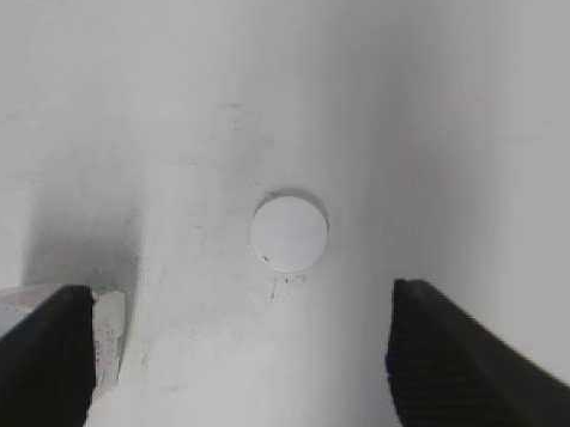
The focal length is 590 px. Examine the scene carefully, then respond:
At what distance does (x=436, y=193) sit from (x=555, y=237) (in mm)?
60

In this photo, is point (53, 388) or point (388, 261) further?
point (388, 261)

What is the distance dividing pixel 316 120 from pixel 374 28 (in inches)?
2.11

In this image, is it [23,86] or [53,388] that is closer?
[53,388]

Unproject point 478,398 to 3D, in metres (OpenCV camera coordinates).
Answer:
(0.027, 0.026, 0.084)

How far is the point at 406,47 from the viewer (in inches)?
11.67

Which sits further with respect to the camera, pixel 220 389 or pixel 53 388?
pixel 220 389

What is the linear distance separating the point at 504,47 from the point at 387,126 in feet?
0.221

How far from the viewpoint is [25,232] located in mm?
304

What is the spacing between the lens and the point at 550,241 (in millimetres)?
298

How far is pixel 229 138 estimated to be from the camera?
0.984ft

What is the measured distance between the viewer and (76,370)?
108 mm

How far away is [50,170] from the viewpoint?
30.3 cm

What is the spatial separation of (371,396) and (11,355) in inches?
9.53

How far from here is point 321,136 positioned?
299mm

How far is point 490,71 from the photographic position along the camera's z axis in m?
0.296

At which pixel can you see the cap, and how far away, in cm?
(290, 232), 29.8 cm

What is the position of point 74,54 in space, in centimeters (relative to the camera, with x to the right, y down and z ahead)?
(-10.9, -8.3, 30.0)
